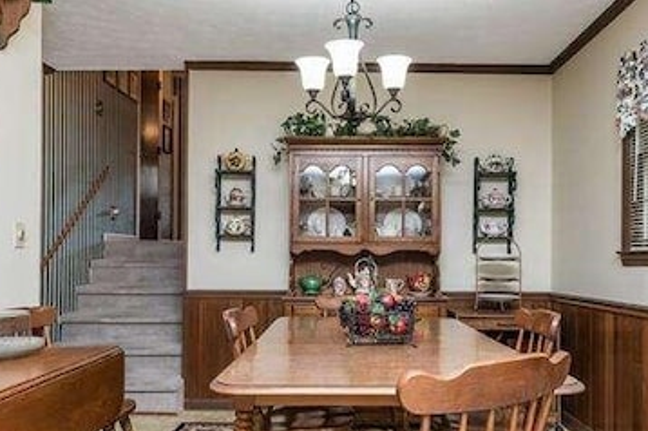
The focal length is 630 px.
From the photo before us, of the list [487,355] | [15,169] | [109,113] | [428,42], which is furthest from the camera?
[109,113]

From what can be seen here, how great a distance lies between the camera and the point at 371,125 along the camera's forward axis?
4.76m

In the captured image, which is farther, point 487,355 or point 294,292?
point 294,292

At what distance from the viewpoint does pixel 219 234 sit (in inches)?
181

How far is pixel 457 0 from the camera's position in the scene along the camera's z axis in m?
3.56

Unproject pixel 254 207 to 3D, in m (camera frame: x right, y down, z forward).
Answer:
(-0.50, -0.05, 4.63)

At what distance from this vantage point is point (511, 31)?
13.2 feet

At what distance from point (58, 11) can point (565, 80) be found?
10.8 ft

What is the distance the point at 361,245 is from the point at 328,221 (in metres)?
0.30

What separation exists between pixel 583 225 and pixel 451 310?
1.03 m

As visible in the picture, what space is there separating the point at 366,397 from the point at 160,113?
7158mm

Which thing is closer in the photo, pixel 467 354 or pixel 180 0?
pixel 467 354

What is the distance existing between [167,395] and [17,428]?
300cm

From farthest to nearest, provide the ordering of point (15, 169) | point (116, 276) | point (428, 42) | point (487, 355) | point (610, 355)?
point (116, 276), point (428, 42), point (610, 355), point (15, 169), point (487, 355)

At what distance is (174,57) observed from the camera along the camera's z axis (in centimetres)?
465

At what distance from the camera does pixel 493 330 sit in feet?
13.7

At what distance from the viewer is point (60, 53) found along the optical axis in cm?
460

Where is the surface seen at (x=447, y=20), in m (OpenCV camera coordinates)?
(0.75, -1.15, 3.85)

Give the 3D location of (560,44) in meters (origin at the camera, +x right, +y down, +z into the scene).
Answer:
(1.57, -1.13, 4.24)

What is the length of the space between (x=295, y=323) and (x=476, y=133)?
2.39m

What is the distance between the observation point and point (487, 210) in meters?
4.60

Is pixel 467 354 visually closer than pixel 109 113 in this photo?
Yes

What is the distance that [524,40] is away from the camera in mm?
4189
